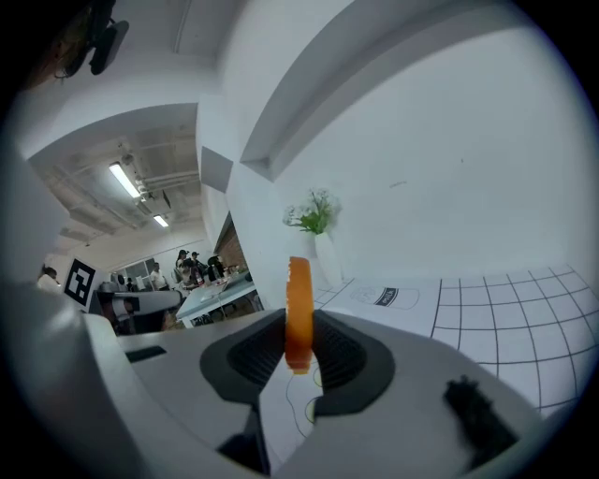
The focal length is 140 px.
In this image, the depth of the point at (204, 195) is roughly 287 centimeters.
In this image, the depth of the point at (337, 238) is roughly 55 centimeters.
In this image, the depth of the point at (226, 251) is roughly 295 centimeters.
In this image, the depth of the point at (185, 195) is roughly 347 centimeters.
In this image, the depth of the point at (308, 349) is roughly 9 centimeters.
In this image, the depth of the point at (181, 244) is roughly 438 centimeters.
